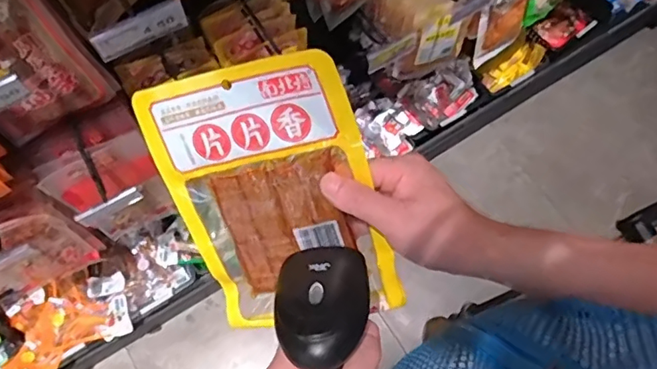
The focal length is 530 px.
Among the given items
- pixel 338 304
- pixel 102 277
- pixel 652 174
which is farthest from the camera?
pixel 652 174

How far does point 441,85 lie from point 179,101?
113.5 centimetres

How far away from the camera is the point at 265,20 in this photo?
1.012 meters

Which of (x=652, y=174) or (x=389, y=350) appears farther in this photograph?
(x=652, y=174)

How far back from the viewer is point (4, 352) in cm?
121.4

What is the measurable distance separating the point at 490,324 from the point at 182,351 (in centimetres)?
114.0

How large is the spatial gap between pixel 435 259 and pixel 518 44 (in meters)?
1.307

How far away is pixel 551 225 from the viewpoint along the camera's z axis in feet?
5.107

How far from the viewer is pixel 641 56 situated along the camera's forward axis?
174.9 centimetres

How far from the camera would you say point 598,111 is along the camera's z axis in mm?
1682

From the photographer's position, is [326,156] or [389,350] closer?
[326,156]

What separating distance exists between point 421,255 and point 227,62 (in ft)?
2.549

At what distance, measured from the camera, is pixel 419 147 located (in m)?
1.404

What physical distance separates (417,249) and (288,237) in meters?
0.112

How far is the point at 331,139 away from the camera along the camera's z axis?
38.5cm

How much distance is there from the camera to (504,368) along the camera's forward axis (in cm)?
32.0

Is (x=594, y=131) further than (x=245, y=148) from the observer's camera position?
Yes

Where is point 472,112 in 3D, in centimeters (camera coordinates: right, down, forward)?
(40.1, -20.0, 147.7)

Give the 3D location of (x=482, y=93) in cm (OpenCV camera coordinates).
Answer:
(42.5, -25.2, 146.9)

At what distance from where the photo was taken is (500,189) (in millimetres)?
1580

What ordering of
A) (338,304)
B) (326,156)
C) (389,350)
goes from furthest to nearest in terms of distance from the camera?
(389,350)
(326,156)
(338,304)

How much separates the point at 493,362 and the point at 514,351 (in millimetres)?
16

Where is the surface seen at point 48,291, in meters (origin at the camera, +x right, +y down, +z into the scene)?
(-0.637, 0.242, 1.207)
